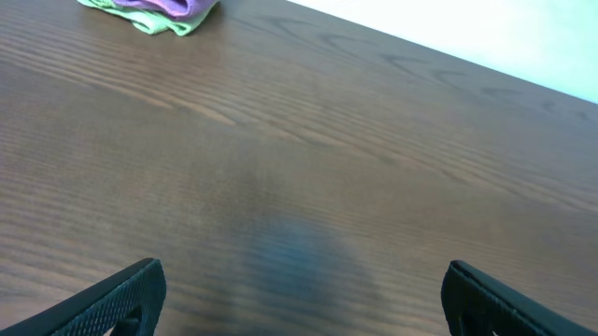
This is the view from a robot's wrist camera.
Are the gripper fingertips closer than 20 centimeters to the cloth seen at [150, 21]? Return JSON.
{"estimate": false}

